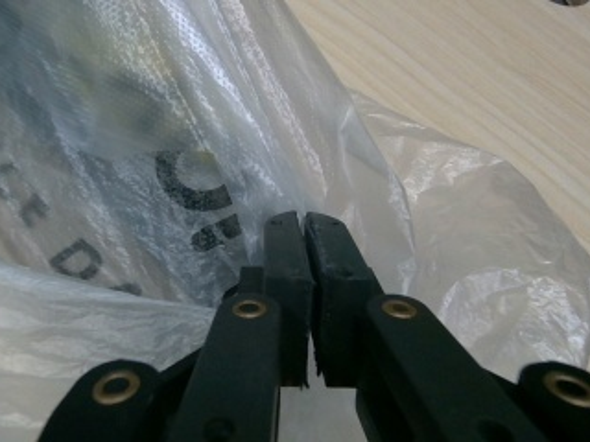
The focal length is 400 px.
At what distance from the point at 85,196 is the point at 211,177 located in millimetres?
53

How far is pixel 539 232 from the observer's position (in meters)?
0.201

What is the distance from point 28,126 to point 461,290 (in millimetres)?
201

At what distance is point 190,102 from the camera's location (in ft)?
0.551

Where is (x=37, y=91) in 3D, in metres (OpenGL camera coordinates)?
(-0.112, 0.057, -0.167)

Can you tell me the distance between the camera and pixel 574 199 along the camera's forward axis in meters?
0.221

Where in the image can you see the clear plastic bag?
(153, 139)

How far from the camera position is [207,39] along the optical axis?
6.56 inches

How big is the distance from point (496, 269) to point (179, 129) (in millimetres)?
153

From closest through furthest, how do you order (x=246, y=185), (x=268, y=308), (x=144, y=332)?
(x=268, y=308) → (x=144, y=332) → (x=246, y=185)

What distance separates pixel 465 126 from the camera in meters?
0.228

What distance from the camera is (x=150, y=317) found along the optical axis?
0.468 feet

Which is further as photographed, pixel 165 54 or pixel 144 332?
pixel 165 54

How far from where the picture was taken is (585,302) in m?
0.187

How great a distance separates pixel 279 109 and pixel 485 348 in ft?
0.431

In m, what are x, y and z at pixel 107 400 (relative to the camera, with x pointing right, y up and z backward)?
(-0.026, -0.025, -0.054)

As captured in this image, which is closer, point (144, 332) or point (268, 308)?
point (268, 308)

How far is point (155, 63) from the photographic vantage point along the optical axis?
169 mm
